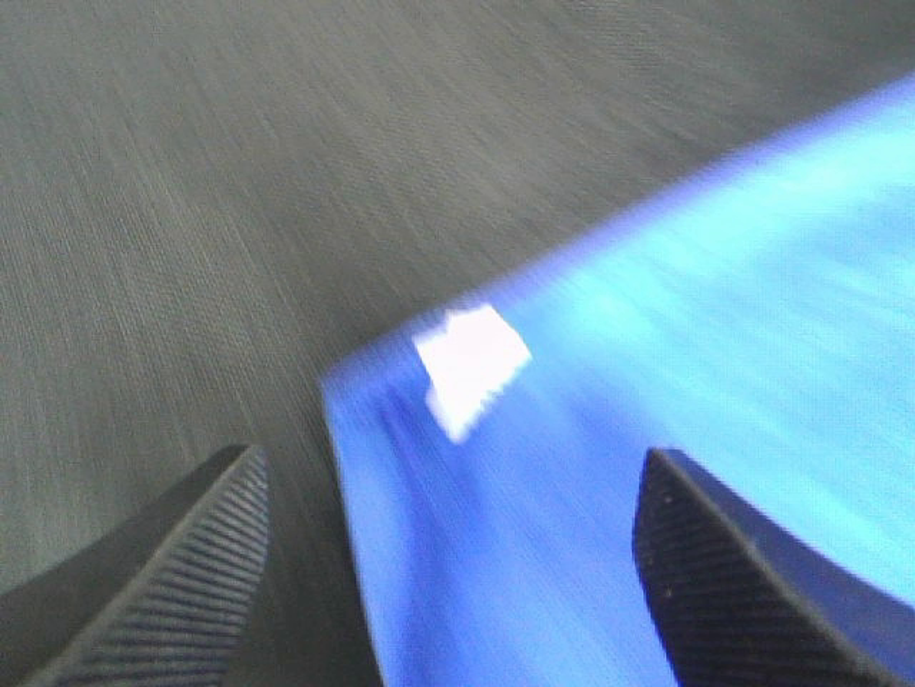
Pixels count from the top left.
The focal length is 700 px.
(1) What's the left-right separation from the fingertips to the tag near (469,365) (millimetres)?
Solution: Right by 5mm
(2) Along the approach direction, how far must the gripper still advance to reach the tag near (469,365) (millimetres)?
Solution: 79mm
